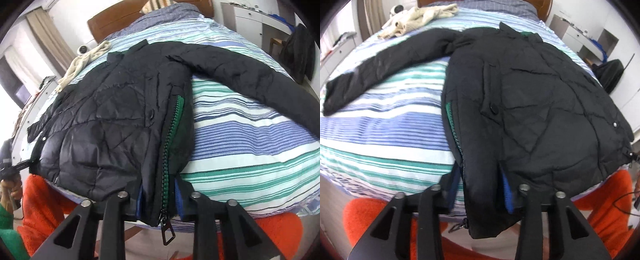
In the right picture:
Query: Say the depth of the black quilted jacket @ 530,100.
Result: 173 mm
Query: Can you tell how far the striped bed @ 379,130 is from the camera?
Result: 141 mm
Query: In terms of distance to the camera, which is greater: point 467,42 or point 523,110?
Result: Point 467,42
Query: Which of point 432,82 and point 570,53 is at the greater distance from the camera?
Result: Point 570,53
